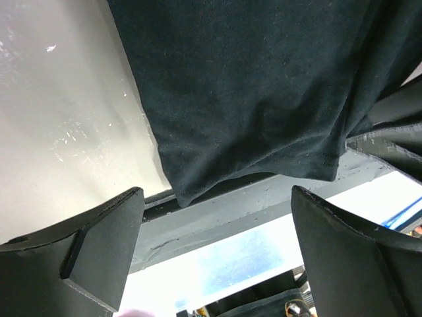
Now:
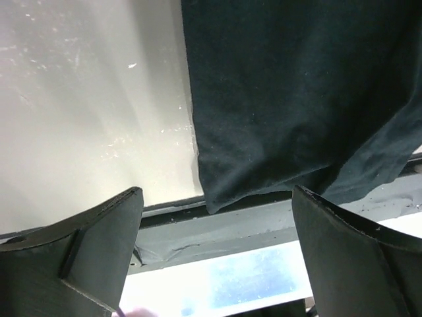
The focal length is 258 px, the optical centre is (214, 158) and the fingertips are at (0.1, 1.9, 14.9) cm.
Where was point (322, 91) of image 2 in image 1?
[284, 58]
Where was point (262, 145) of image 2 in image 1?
[227, 126]
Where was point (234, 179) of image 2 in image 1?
[202, 167]
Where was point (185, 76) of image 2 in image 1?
[122, 55]
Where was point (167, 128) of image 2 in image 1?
[115, 120]
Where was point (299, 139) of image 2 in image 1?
[266, 114]
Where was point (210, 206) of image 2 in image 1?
[180, 199]
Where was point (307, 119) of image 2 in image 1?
[271, 91]
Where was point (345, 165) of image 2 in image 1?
[319, 135]
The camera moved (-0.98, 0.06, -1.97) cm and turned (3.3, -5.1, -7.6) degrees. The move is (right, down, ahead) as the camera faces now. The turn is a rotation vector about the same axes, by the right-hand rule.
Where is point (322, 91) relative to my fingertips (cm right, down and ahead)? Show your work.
Match in image 1: (284, 58)
Lens distortion: small
Corrected for the turn = (284, 58) rotated by (-3.3, 5.1, 7.6) degrees = (320, 84)
Parallax in y = 84 - 91 = -7 px, too small to triangulate
Depth by eye ≈ 17.2 cm
Right of the camera = (x - centre x) · depth / focal length = (322 - 214) · 17.2 / 258 = 7.2 cm
Down from the camera = (y - centre y) · depth / focal length = (91 - 158) · 17.2 / 258 = -4.5 cm
Offset = (right, down, depth) - fingertips = (7.2, -4.5, 17.2) - (0.1, 1.9, 14.9) = (7.1, -6.4, 2.3) cm
Between the fingers? no
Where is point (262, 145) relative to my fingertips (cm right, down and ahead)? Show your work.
Match in image 1: (227, 126)
Lens distortion: small
Corrected for the turn = (227, 126) rotated by (-3.3, 5.1, 7.6) degrees = (253, 144)
Parallax in x = 253 - 262 = -9 px, too small to triangulate
Depth by eye ≈ 19.5 cm
Right of the camera = (x - centre x) · depth / focal length = (262 - 214) · 19.5 / 258 = 3.6 cm
Down from the camera = (y - centre y) · depth / focal length = (145 - 158) · 19.5 / 258 = -1.0 cm
Offset = (right, down, depth) - fingertips = (3.6, -1.0, 19.5) - (0.1, 1.9, 14.9) = (3.5, -2.9, 4.6) cm
Between the fingers? no
